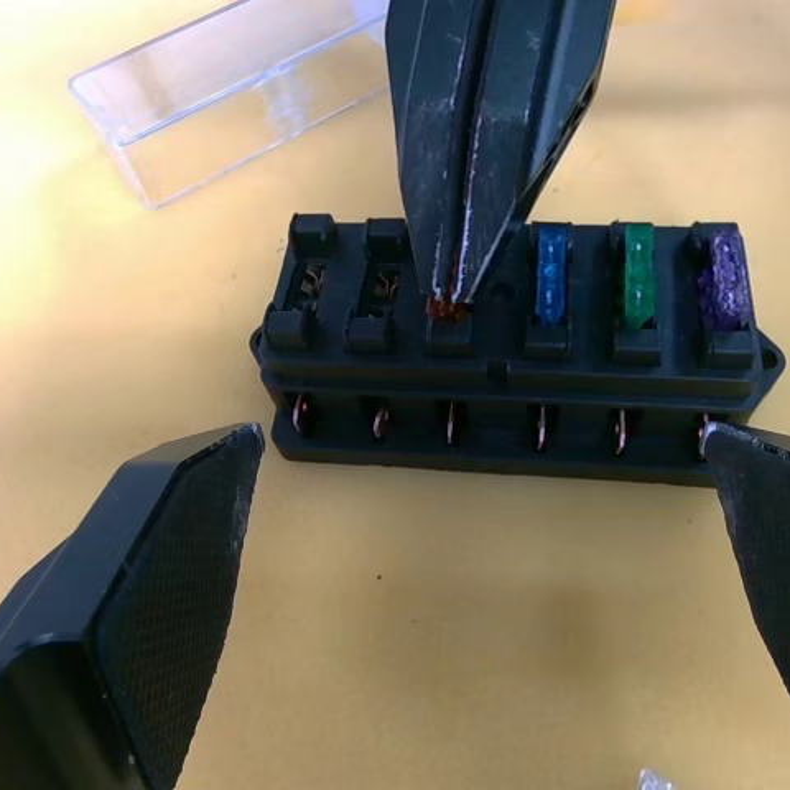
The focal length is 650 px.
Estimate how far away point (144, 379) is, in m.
0.163
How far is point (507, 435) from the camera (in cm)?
13.8
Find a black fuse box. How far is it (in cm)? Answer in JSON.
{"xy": [492, 387], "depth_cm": 12.7}
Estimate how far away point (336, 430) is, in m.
0.142
